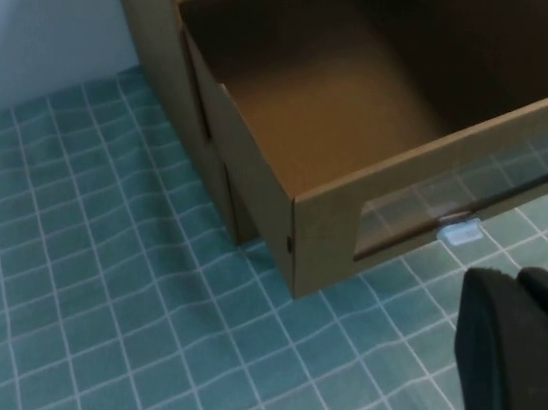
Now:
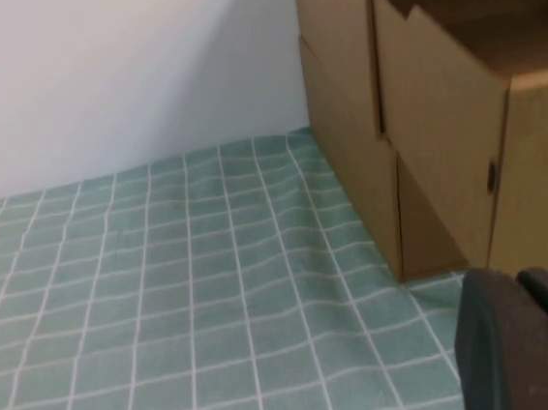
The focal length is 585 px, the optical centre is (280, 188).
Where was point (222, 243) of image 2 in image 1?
[72, 216]
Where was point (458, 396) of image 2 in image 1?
[285, 348]
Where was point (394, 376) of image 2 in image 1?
[237, 337]
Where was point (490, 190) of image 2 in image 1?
[289, 251]
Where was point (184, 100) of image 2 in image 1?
[2, 57]
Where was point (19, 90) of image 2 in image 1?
out of view
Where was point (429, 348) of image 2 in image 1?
[262, 307]
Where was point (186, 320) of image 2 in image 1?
[52, 307]
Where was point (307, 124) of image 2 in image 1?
[136, 63]
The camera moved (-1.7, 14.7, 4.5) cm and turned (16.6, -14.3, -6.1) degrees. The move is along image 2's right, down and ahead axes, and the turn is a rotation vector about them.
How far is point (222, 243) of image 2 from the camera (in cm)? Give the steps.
Match in image 1: (72, 216)
Lens distortion: small
With the camera's turn undone = (72, 216) rotated by (-16.6, 14.3, 6.1) degrees = (209, 372)
Disparity in y = 372 - 243 = 129 px
Pixels from centre = 372 - 188 = 184 px
Depth = (focal length * move down - pixels from centre * move ahead) / disparity = (585 * 14.7 - 184 * 4.5) / 129 = (8599.5 - 828) / 129 = 7771.5 / 129 = 60.2 cm
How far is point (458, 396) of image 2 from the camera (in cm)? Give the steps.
Match in image 1: (285, 348)
Lens distortion: small
With the camera's turn undone = (285, 348) rotated by (-16.6, 14.3, 6.1) degrees = (416, 570)
Disparity in y = 570 - 396 = 174 px
Pixels from centre = 570 - 188 = 382 px
Depth = (focal length * move down - pixels from centre * move ahead) / disparity = (585 * 14.7 - 382 * 4.5) / 174 = (8599.5 - 1719) / 174 = 6880.5 / 174 = 39.5 cm
